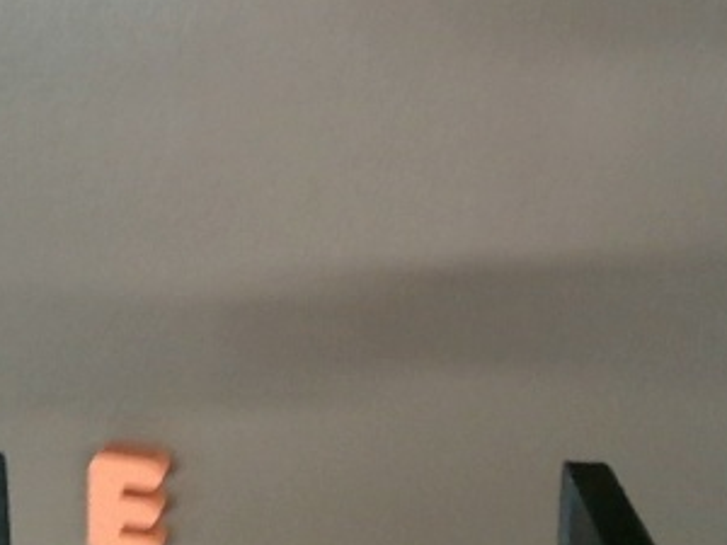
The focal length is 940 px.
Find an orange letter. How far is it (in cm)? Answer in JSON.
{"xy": [129, 534], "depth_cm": 26.0}
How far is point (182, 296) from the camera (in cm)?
25.0
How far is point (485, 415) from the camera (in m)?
0.25
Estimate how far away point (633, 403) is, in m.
0.24
